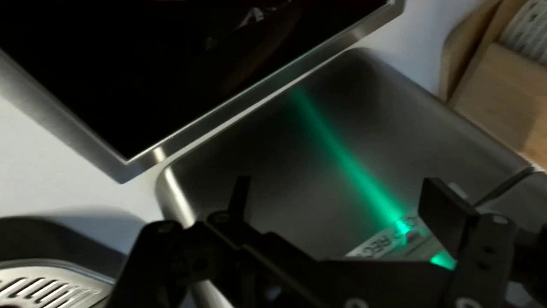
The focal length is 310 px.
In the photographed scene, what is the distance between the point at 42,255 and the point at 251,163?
0.172 metres

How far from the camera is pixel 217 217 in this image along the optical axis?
0.115m

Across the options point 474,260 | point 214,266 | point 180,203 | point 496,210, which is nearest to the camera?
point 474,260

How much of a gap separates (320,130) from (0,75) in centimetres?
20.5

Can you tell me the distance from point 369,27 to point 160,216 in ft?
0.867

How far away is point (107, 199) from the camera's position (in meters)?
0.265

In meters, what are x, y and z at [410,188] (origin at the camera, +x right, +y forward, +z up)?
(0.094, 0.220, -0.024)

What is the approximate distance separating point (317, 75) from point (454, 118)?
0.386 ft

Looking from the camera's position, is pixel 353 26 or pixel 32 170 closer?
pixel 32 170

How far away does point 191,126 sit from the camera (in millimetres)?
252

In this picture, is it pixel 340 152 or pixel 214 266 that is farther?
pixel 340 152

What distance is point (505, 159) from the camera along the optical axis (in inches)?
8.37

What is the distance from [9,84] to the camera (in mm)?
172

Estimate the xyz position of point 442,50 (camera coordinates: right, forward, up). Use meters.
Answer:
(0.190, 0.358, 0.119)

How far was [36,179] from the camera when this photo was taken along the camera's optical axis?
22.0cm

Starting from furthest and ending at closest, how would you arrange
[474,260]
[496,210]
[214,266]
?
[496,210] → [214,266] → [474,260]

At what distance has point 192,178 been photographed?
10.14 inches

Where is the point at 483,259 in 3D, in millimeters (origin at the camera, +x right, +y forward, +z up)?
(58, 87, -29)

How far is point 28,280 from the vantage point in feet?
0.779

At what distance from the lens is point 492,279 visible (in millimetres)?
79

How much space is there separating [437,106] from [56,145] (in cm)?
27.8

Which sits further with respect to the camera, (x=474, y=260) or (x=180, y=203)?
(x=180, y=203)

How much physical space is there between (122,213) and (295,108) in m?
0.182
